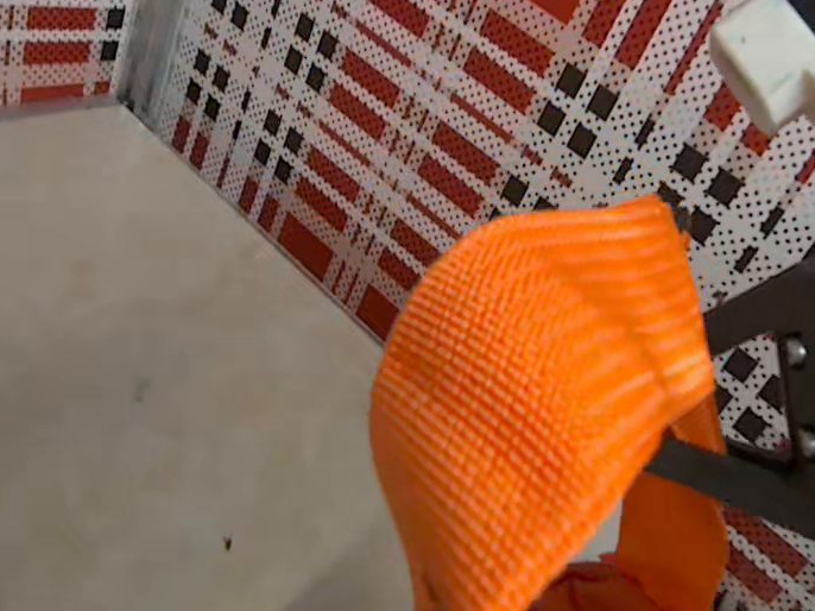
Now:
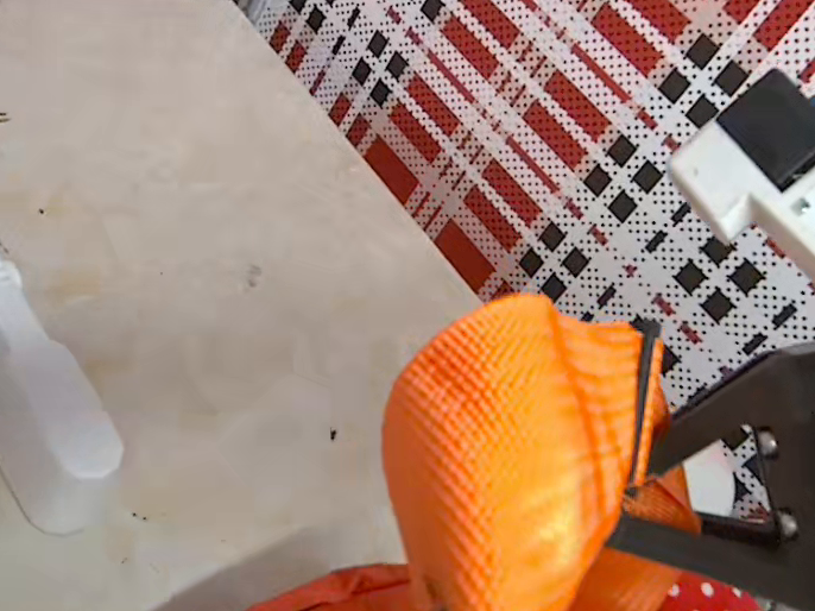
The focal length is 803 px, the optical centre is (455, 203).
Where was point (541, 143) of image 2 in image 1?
[438, 195]
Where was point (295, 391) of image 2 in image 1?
[187, 505]
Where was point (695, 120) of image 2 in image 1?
[579, 145]
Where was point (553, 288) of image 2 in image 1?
hidden
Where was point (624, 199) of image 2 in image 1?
hidden
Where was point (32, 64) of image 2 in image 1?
out of view
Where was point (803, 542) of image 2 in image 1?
moved
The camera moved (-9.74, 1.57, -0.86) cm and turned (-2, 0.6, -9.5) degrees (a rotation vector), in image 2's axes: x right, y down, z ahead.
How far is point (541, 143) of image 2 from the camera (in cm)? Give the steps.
Match in image 1: (438, 195)
Lens distortion: small
Corrected for the turn = (438, 195) rotated by (2, -0.6, 9.5) degrees = (433, 164)
Parallax in x = 433 − 541 = -108 px
Pixels from centre = 433 − 455 = -22 px
Depth = (focal length × move right − pixels from centre × move ahead) ÷ parallax = (803 × (-9.74) − (-22) × (-0.86)) ÷ (-108) = (-7821.22 − 18.92) ÷ (-108) = -7840.14 ÷ (-108) = 72.6 cm
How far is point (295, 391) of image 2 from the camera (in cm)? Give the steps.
Match in image 1: (187, 505)
Lens distortion: small, but non-square pixels can throw off triangulation
Depth by eye ≈ 52.0 cm
